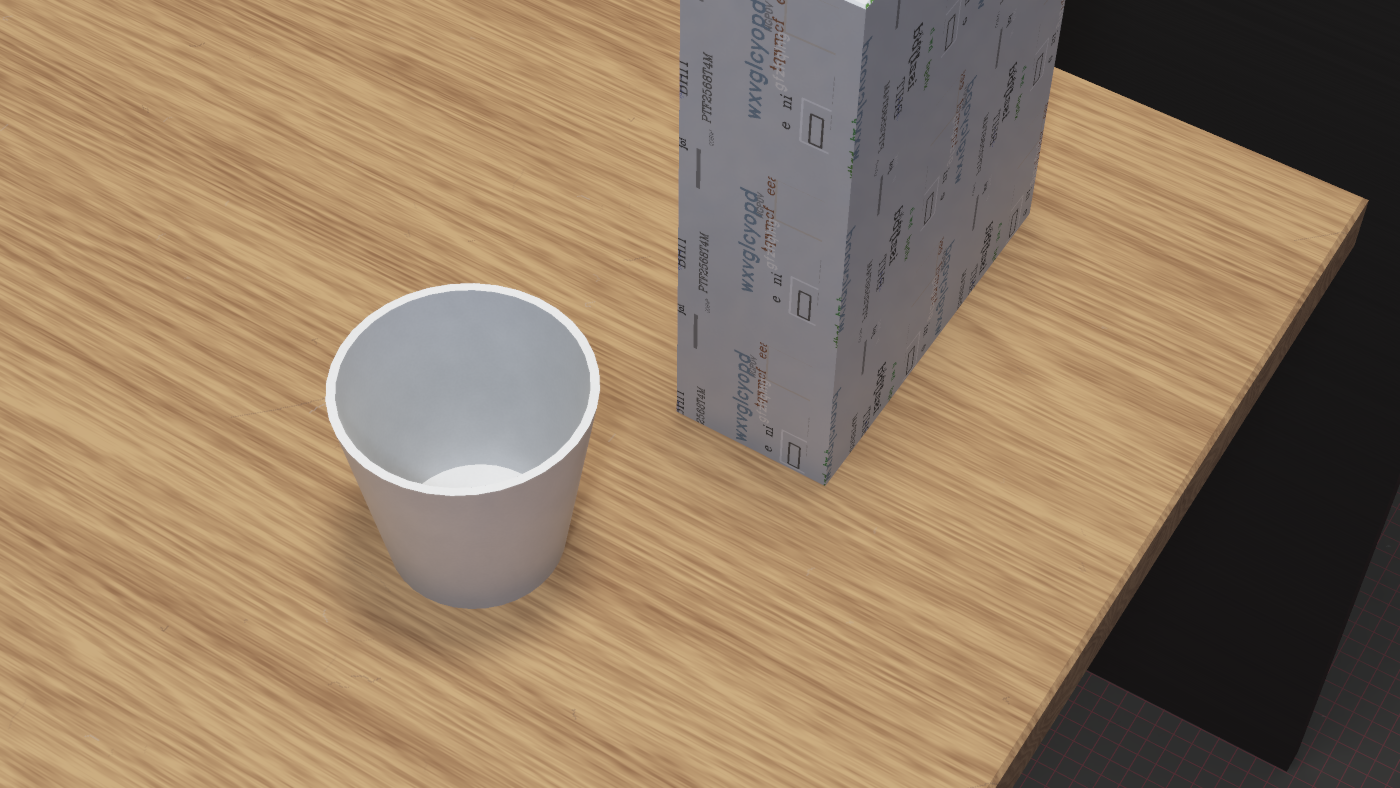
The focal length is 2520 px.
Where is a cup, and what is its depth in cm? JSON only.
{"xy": [463, 426], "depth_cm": 87.1}
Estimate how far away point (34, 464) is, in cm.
88.6
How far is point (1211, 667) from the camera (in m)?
1.796
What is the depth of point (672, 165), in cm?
98.1
